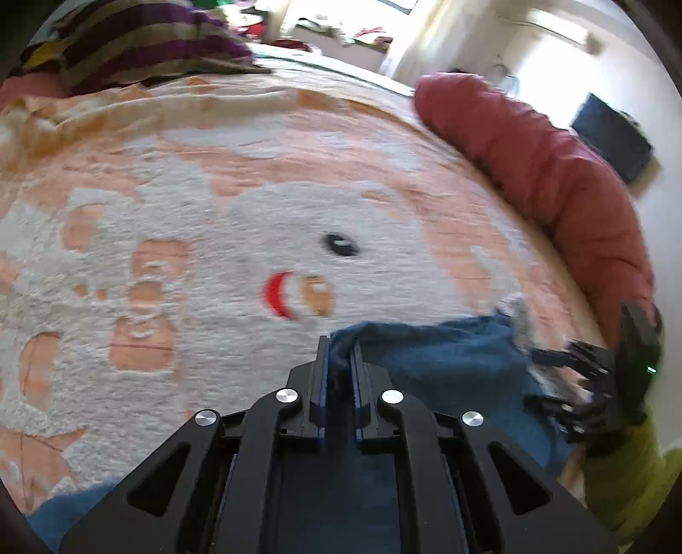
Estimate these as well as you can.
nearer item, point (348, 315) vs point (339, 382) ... Point (339, 382)
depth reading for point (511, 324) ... 22.9 cm
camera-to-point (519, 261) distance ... 36.6 cm
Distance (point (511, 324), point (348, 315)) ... 17.9 cm
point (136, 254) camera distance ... 15.1 cm
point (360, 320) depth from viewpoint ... 18.8 cm
